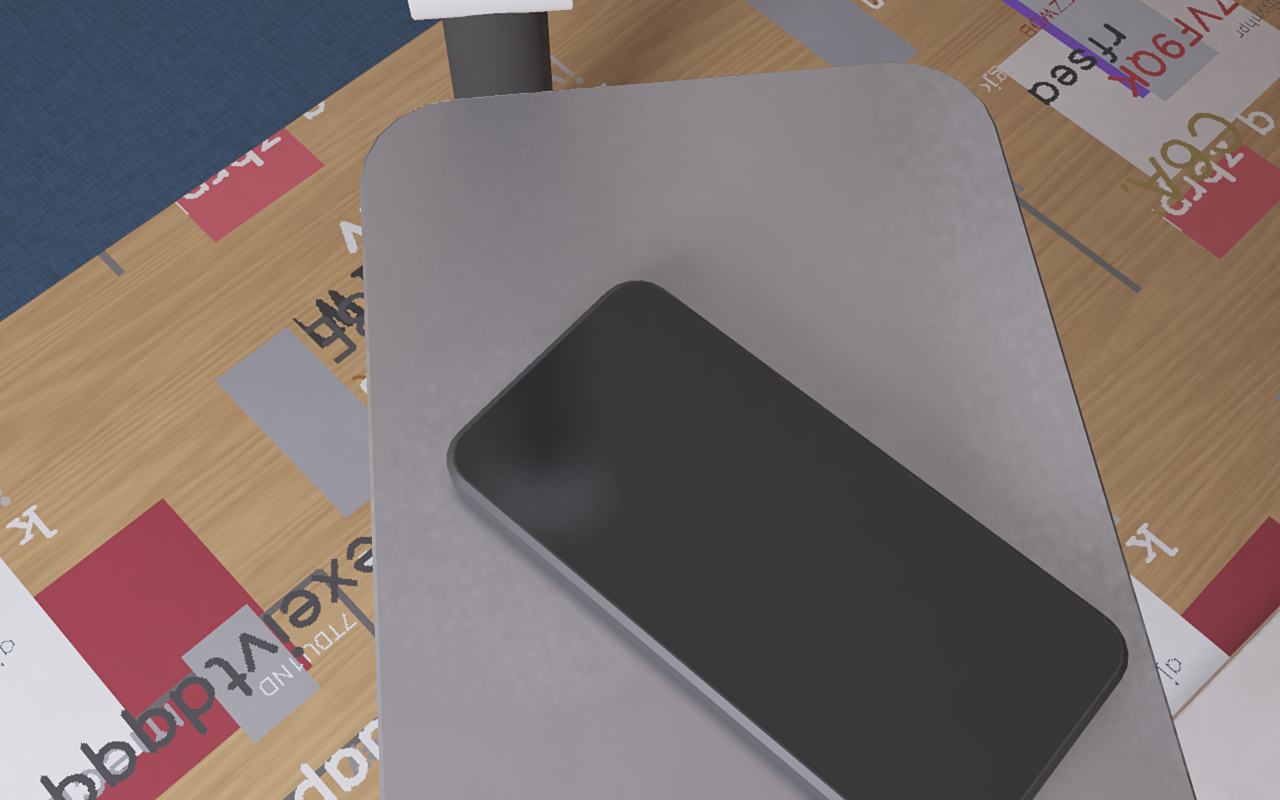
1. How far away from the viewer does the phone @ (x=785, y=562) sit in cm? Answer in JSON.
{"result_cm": 31.1}
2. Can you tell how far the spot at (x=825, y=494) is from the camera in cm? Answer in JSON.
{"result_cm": 31.9}
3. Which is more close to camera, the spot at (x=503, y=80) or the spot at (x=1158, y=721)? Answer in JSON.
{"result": "spot at (x=1158, y=721)"}
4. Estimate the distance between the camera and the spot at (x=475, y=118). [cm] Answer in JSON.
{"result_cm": 37.9}
